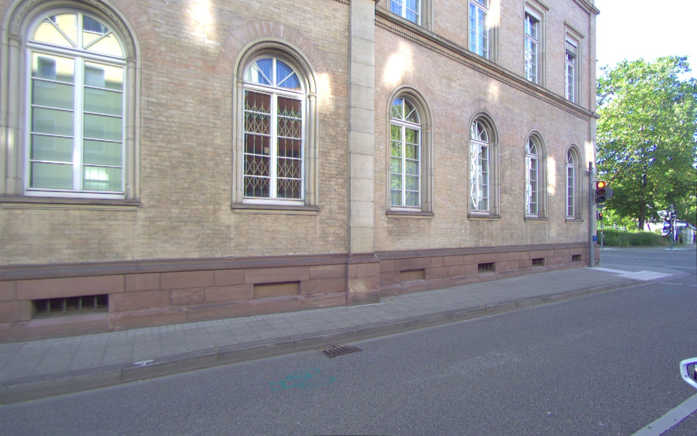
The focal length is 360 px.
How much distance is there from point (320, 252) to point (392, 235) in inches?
78.9

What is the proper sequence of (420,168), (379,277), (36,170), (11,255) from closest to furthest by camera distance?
(11,255)
(36,170)
(379,277)
(420,168)

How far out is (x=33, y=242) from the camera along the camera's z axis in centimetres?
472

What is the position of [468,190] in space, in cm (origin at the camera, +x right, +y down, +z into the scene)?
(339, -85, 1034)

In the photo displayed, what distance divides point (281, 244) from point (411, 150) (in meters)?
4.39

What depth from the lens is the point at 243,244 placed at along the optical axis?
603 centimetres

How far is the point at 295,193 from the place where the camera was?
6859 millimetres

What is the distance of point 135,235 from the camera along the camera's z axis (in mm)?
5296

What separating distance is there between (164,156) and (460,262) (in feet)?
23.5

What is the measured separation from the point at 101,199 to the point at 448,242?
24.3 ft

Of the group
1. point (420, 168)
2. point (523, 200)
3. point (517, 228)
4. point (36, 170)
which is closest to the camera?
point (36, 170)

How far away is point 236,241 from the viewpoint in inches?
236

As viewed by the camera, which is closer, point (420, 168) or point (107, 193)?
point (107, 193)

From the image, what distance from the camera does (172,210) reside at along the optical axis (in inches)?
218

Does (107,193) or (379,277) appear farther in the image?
(379,277)

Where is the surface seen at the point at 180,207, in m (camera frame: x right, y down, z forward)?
(-2.66, -0.20, 5.58)

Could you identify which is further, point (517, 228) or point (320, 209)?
point (517, 228)

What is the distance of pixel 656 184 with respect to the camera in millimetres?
32114

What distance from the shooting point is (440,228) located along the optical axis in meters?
9.04

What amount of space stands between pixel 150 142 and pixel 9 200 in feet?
5.95

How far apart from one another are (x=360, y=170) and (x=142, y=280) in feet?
13.4

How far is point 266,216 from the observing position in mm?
6238

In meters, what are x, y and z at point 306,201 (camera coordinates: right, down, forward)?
(-0.82, -0.34, 6.62)
